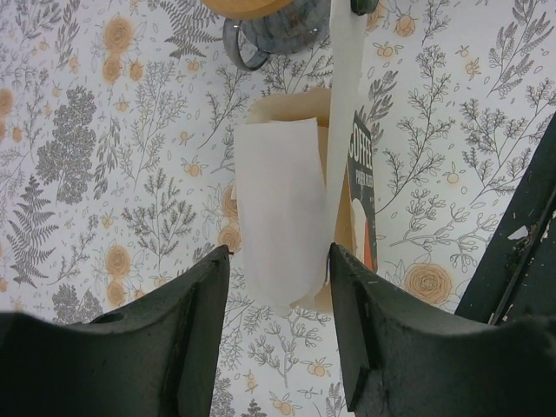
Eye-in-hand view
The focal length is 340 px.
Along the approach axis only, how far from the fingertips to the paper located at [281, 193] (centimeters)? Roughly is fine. 3 centimeters along the approach axis.
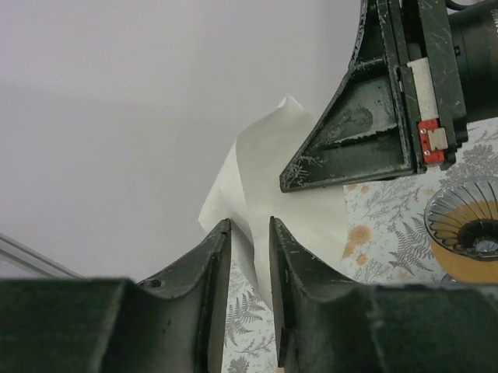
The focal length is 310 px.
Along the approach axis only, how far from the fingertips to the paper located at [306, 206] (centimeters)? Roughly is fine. 4 centimeters along the approach axis.
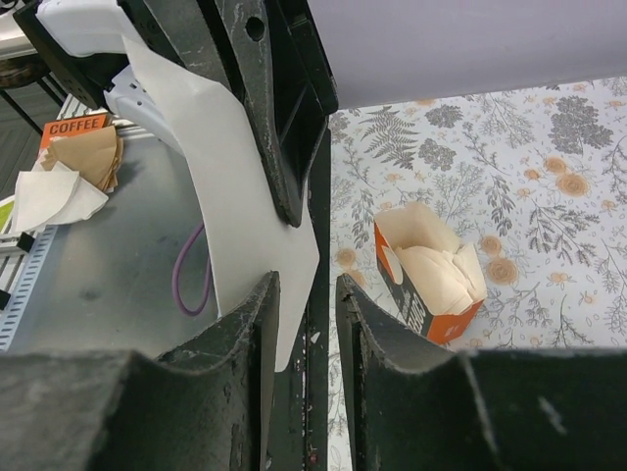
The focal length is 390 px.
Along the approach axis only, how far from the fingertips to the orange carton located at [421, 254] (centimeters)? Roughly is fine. 19 centimeters along the approach axis.
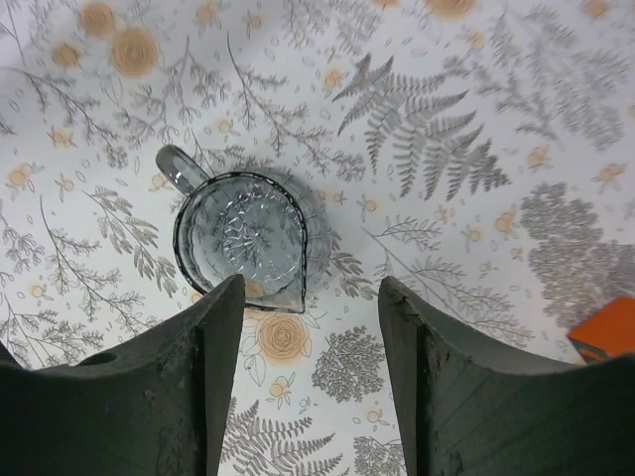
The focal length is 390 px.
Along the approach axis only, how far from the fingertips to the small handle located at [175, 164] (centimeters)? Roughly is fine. 10 centimeters along the approach axis.
